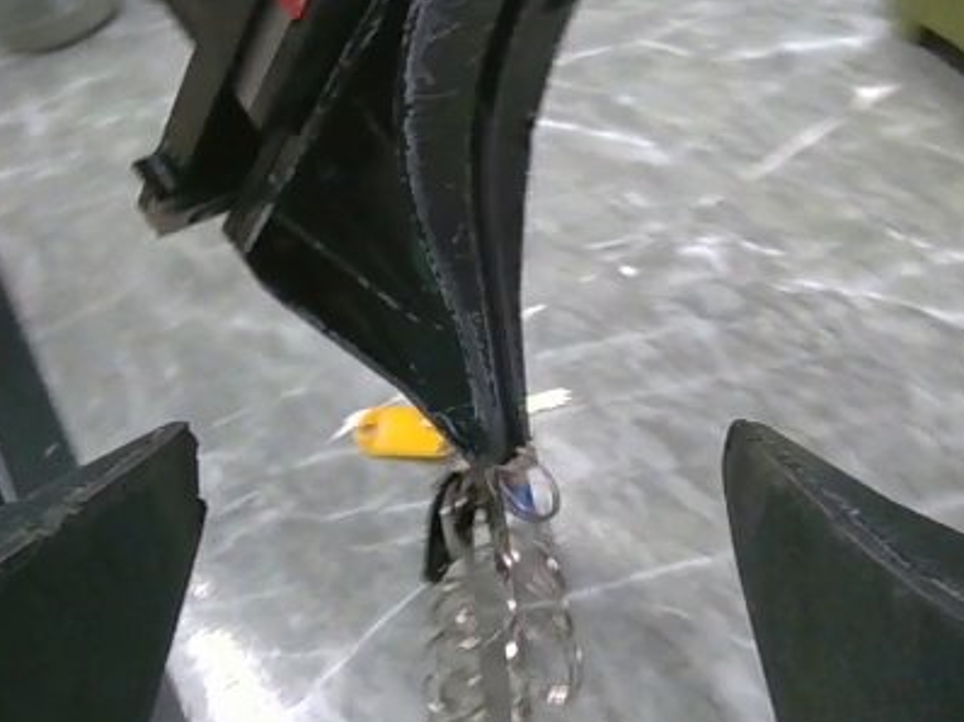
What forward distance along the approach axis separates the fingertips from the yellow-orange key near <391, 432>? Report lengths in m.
I'd say 0.144 m.
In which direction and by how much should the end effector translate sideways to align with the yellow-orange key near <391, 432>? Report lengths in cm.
3.9 cm left.
